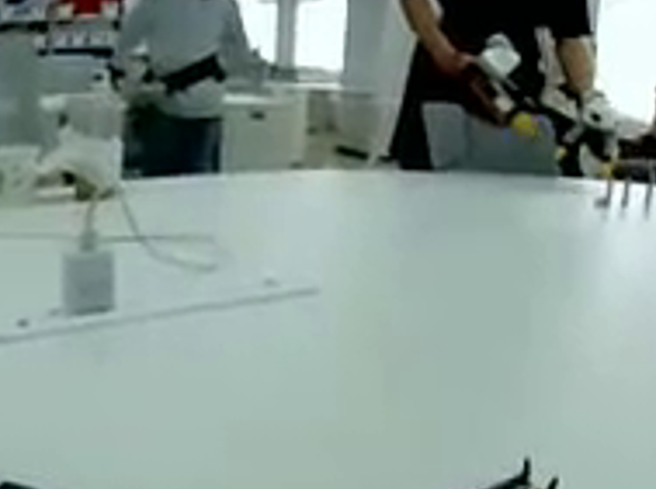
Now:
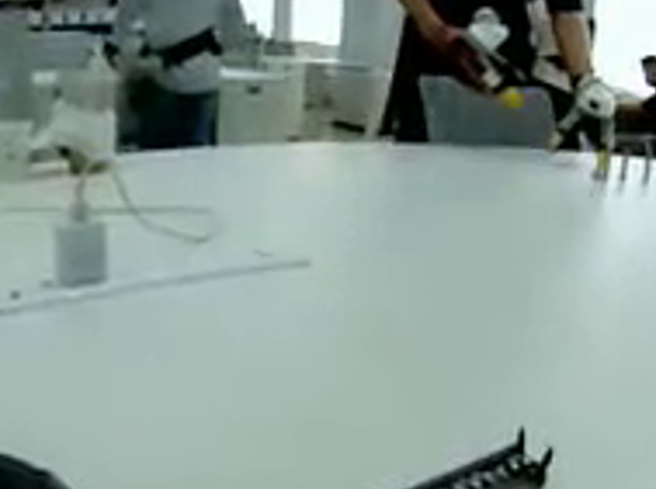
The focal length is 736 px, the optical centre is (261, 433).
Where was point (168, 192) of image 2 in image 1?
[175, 220]
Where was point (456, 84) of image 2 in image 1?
[460, 111]
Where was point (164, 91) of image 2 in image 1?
[167, 116]
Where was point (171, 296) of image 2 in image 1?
[179, 325]
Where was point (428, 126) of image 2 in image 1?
[431, 153]
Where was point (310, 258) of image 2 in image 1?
[316, 287]
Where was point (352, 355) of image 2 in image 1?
[358, 385]
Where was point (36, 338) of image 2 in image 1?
[45, 365]
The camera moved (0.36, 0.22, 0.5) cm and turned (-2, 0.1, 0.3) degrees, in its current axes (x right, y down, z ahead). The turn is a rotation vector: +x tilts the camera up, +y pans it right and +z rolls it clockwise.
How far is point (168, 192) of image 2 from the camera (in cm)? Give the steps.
Same point in image 1: (175, 220)
Lens distortion: too large to triangulate
Depth: about 90.7 cm
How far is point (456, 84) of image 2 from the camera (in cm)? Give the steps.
Same point in image 1: (460, 111)
Lens distortion: too large to triangulate
Depth: about 145.6 cm
